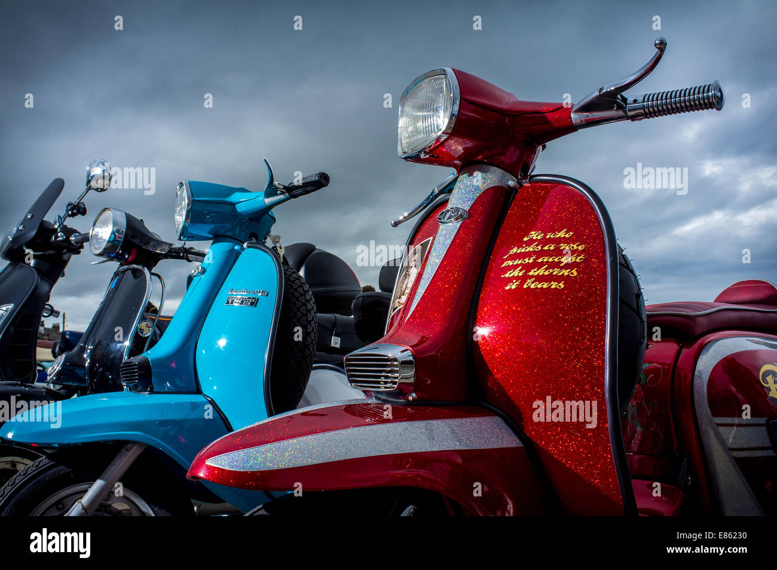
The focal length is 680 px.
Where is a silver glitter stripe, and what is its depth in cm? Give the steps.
Pixel: (373, 444)
Edges: (207, 460), (510, 430)
Apparent size = sqrt((510 - 207)**2 + (460 - 430)**2) = 304 px
Actual size ~ 39.8 cm
Distance from the camera = focal length * actual size / apparent size = 680 * 39.8 / 304 = 89.0 cm
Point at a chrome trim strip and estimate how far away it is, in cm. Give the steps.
Pixel: (609, 335)
Edges: (583, 183), (632, 515)
Apparent size = sqrt((632 - 583)**2 + (515 - 183)**2) = 336 px
Actual size ~ 48.1 cm
Distance from the camera = focal length * actual size / apparent size = 680 * 48.1 / 336 = 97.3 cm
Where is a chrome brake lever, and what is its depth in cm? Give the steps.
Pixel: (613, 95)
Edges: (577, 127), (666, 48)
Apparent size = sqrt((666 - 577)**2 + (127 - 48)**2) = 119 px
Actual size ~ 18.7 cm
Distance from the camera = focal length * actual size / apparent size = 680 * 18.7 / 119 = 106.9 cm
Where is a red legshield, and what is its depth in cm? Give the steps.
Pixel: (558, 341)
Edges: (535, 177), (581, 513)
Apparent size = sqrt((581 - 535)**2 + (513 - 177)**2) = 339 px
Actual size ~ 50.8 cm
Distance from the camera = focal length * actual size / apparent size = 680 * 50.8 / 339 = 101.9 cm
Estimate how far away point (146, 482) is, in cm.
138.6
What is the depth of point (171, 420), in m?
1.47
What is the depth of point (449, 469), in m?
0.91
